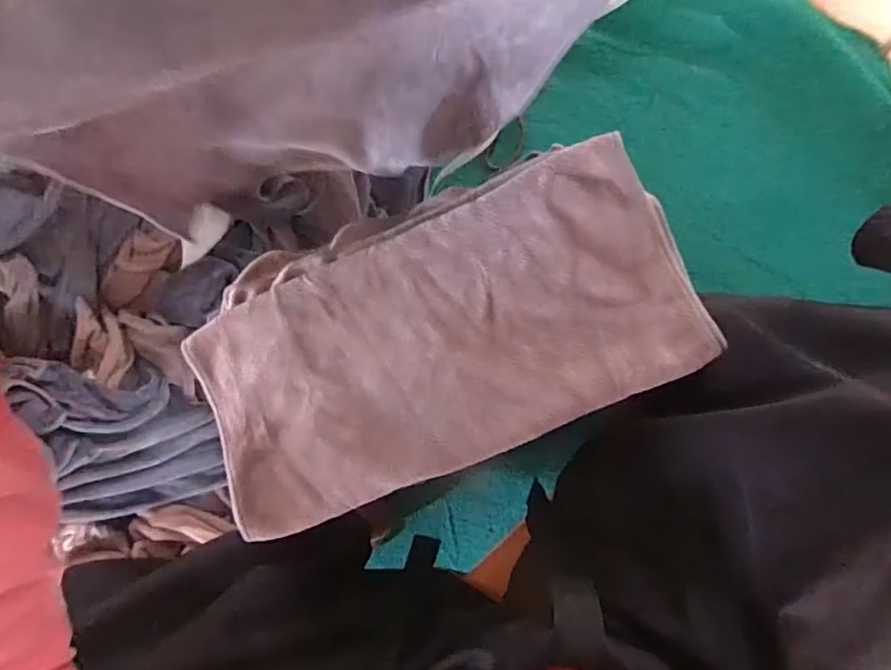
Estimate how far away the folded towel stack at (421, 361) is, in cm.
38.9
